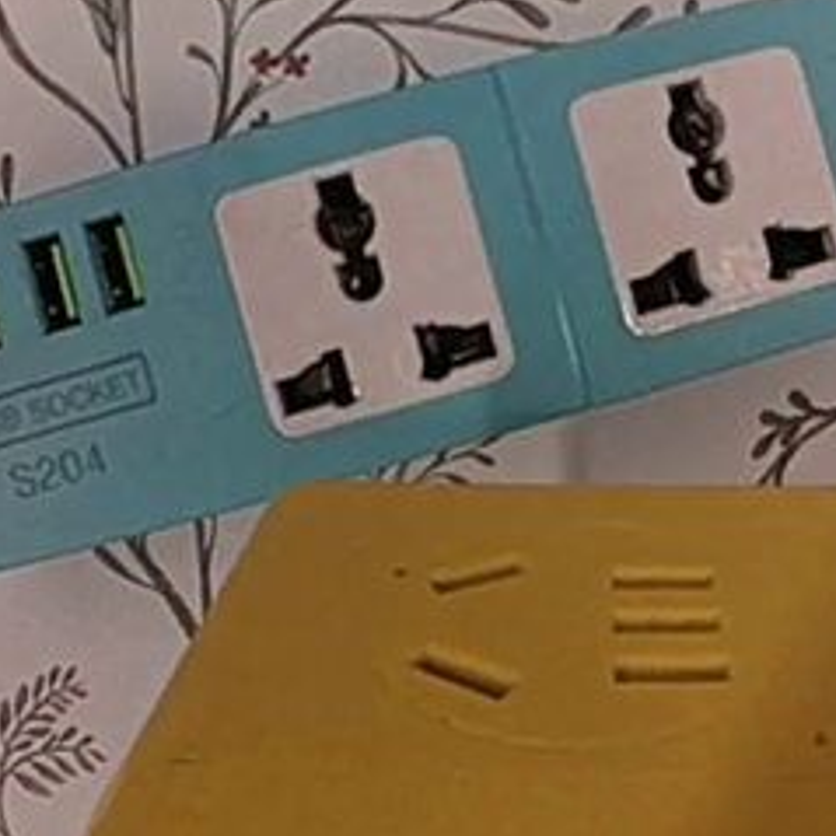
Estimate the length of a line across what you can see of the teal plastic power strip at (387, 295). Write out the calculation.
Real size: about 4.7 cm
Endpoints: (336, 111), (430, 448)
Size in pixels = sqrt((430 - 336)^2 + (448 - 111)^2) = 350 px
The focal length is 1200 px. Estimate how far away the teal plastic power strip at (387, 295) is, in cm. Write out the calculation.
Depth = focal length * real size / size in pixels = 1200 * 4.7 / 350 = 16.1 cm
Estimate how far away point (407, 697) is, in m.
0.076
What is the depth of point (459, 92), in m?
0.159
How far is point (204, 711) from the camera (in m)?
0.073
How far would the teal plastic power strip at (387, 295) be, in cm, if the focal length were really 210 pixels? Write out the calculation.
Depth = focal length * real size / size in pixels = 210 * 4.7 / 350 = 2.8 cm
